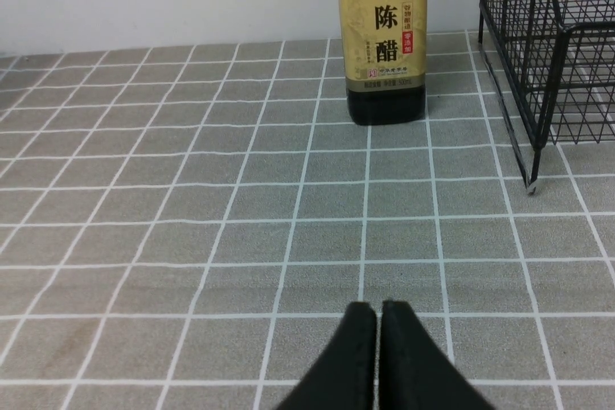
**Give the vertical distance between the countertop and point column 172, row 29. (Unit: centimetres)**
1.7cm.

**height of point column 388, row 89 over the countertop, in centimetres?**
3.4cm.

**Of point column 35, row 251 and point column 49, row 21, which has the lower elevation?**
Point column 35, row 251.

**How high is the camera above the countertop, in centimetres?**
23.5cm.

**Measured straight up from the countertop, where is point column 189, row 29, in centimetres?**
1.7cm.

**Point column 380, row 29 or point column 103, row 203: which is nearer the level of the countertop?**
Point column 103, row 203.

